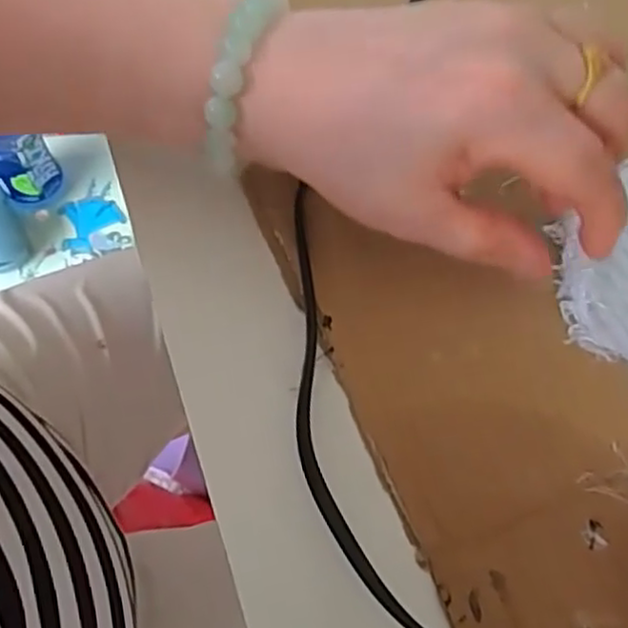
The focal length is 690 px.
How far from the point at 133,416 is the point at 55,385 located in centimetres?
6.4

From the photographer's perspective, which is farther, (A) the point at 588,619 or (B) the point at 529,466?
(B) the point at 529,466

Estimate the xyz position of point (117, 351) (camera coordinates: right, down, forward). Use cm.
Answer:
(-14.2, 2.7, 51.6)

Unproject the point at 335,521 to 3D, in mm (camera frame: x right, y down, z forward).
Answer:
(7, 64, 210)

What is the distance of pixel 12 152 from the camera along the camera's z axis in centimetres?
76.7

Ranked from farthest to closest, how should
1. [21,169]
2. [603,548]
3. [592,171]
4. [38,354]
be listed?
[21,169] > [38,354] > [603,548] > [592,171]

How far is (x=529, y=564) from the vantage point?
21.5 cm

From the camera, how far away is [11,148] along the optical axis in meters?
0.762

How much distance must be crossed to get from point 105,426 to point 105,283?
10.4 centimetres

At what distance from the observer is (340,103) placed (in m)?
0.196

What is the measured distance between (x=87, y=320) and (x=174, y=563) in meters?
0.181

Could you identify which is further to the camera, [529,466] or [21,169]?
[21,169]

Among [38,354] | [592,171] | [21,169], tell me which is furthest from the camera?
[21,169]

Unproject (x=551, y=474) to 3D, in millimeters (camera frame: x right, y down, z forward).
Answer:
(81, 55, 228)

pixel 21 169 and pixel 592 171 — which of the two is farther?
pixel 21 169

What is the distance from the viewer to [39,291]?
0.511 meters

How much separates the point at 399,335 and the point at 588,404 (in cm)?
7.1

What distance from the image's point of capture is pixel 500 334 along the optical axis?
243mm

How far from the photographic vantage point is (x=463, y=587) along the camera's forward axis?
213 millimetres

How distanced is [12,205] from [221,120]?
0.716 metres

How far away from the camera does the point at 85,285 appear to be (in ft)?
1.700

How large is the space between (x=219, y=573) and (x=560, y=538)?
0.244 metres

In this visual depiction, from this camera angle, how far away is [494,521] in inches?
8.70
